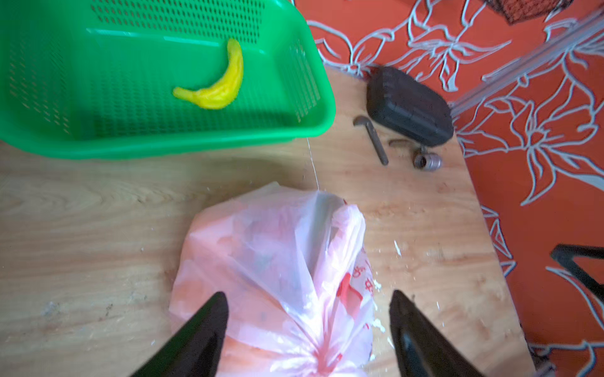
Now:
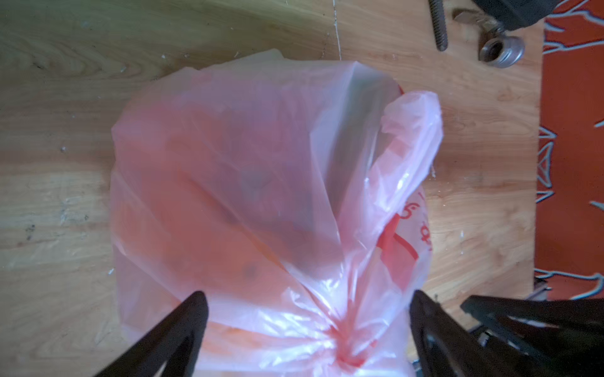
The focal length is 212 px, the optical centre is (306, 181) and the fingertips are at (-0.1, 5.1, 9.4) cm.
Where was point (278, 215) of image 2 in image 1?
[279, 276]
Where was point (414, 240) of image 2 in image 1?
[361, 289]
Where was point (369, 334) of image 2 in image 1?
[336, 350]
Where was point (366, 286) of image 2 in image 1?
[333, 318]
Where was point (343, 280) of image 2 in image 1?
[318, 314]
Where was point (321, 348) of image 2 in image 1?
[307, 361]
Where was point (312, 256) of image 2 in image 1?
[299, 301]
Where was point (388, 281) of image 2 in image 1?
[344, 313]
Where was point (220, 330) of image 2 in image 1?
[248, 348]
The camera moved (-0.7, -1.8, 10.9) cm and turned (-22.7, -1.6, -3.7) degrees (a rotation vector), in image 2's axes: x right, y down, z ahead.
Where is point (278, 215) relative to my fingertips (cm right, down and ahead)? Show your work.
In image 1: (279, 276)
Lens distortion: small, but non-square pixels can throw off triangulation
Estimated depth ≈ 11.8 cm
Right of the camera = (x - centre x) * depth / focal length = (278 - 306) * 11.8 / 212 = -1.6 cm
Down from the camera = (y - centre y) * depth / focal length = (215 - 181) * 11.8 / 212 = 1.9 cm
Offset = (right, down, depth) - fingertips = (-1.6, 1.9, 11.8) - (-0.1, 5.1, 9.4) = (-1.5, -3.2, 2.4) cm
Between the fingers? no
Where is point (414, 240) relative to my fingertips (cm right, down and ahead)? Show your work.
In image 1: (361, 289)
Lens distortion: small
Corrected for the turn = (361, 289) rotated by (22.7, 1.6, 3.7) degrees = (357, 200)
Shift in x = 357 - 414 = -57 px
Pixels from centre = 357 - 306 = 51 px
Depth = (focal length * move right - pixels from centre * move ahead) / shift = (212 * (-0.7) - 51 * 10.9) / (-57) = (-148.4 - 555.9) / (-57) = -704.3 / (-57) = 12.4 cm
Right of the camera ≈ 6.3 cm
Down from the camera ≈ 3.2 cm
Offset = (right, down, depth) - fingertips = (6.3, 3.2, 12.4) - (-0.1, 5.1, 9.4) = (6.4, -1.9, 3.0) cm
Between the fingers? no
